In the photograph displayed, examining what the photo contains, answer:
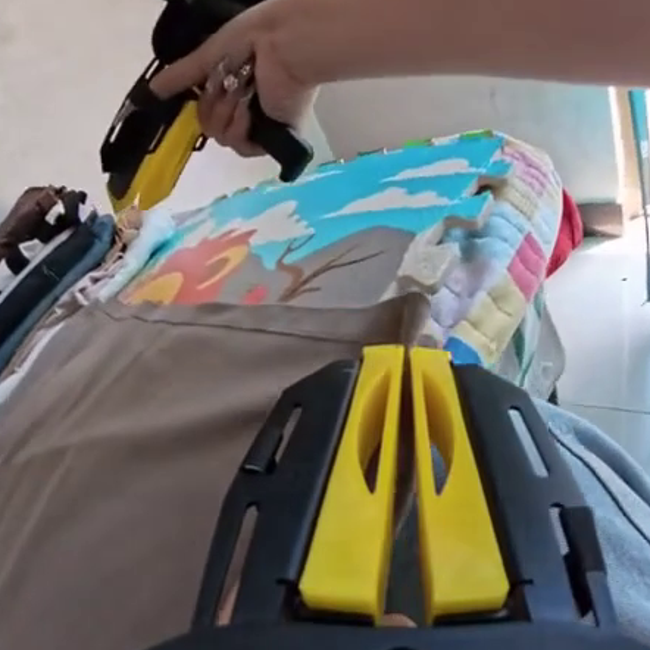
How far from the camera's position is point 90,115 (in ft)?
4.108

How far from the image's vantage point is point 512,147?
0.521 m

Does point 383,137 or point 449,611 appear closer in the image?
point 449,611

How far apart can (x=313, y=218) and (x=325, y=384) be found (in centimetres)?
49.1

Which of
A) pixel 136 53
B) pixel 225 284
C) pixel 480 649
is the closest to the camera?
pixel 480 649

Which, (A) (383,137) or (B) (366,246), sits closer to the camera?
(B) (366,246)

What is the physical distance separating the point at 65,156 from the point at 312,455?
1.545m

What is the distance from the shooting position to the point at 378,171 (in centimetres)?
60.8

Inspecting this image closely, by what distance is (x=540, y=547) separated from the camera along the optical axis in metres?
0.058

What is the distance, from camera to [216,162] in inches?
66.18

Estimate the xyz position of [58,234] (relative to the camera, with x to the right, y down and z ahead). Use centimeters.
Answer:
(-58.3, -19.3, 79.9)

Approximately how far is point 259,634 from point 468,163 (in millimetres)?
553

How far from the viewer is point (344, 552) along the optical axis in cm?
6.6

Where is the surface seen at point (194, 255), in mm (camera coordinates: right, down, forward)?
(-241, -127, 746)

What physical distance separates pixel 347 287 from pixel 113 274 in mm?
722

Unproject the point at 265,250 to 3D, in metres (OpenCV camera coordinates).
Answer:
(-0.083, -0.101, 0.562)

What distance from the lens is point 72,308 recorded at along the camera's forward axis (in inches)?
32.50

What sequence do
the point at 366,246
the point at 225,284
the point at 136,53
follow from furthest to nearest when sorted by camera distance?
the point at 136,53, the point at 225,284, the point at 366,246

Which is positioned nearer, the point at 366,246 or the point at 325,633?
the point at 325,633

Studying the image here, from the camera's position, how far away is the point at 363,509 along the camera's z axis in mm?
73

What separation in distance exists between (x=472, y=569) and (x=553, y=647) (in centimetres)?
2.0

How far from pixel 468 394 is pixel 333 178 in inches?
25.43

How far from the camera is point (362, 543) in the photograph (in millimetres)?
67
